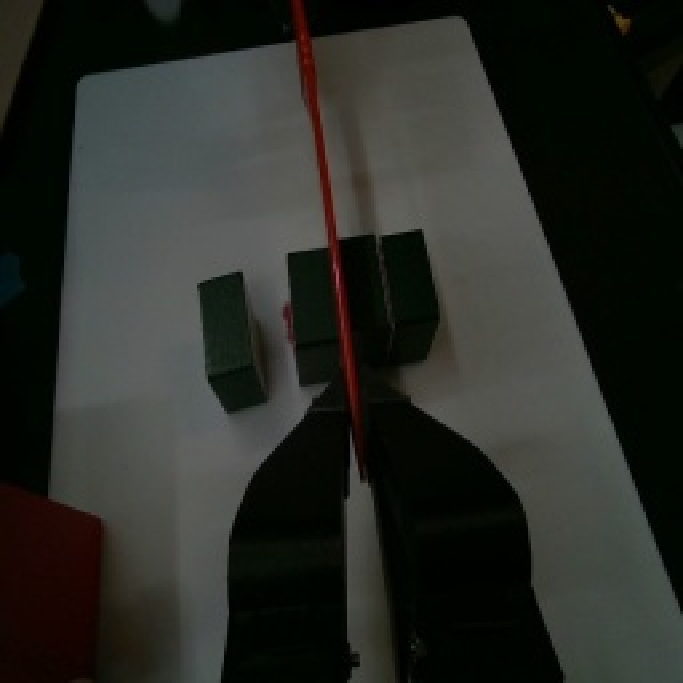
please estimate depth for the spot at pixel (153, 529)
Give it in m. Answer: 0.171 m
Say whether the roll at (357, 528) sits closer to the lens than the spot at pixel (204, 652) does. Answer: not in the image
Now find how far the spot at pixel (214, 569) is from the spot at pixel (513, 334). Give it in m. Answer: 0.155 m
